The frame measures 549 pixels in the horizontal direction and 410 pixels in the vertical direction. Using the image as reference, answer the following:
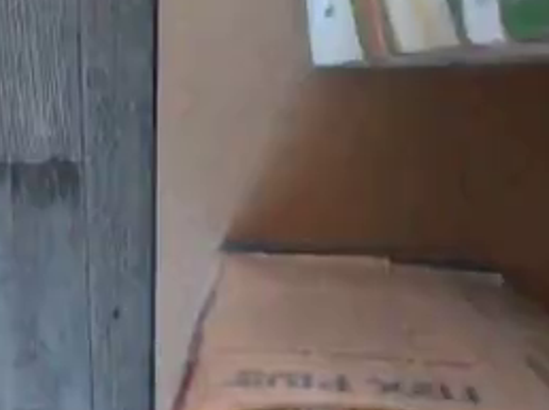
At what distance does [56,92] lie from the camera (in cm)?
38.3

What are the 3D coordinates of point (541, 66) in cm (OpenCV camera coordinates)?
(6.3, -3.3, 31.1)

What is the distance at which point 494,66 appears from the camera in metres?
0.31

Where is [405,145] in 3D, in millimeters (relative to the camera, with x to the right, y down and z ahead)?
(31, -14, 310)

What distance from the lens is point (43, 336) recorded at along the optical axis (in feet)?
1.27

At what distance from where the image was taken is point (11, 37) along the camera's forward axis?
381 mm

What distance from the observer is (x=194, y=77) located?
30.8 cm

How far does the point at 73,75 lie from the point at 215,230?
0.10m

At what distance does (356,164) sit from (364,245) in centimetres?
2.0

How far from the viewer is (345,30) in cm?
24.4

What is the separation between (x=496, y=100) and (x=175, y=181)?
0.08 m

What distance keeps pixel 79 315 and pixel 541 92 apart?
15.6 cm

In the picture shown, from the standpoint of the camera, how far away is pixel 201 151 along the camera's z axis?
309 mm

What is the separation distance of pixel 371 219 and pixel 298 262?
23 mm

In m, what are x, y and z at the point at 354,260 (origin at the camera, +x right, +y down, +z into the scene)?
(0.019, 0.013, 0.310)

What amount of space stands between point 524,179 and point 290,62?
0.203 ft

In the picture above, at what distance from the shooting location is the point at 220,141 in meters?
0.31

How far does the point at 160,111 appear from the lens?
1.013ft
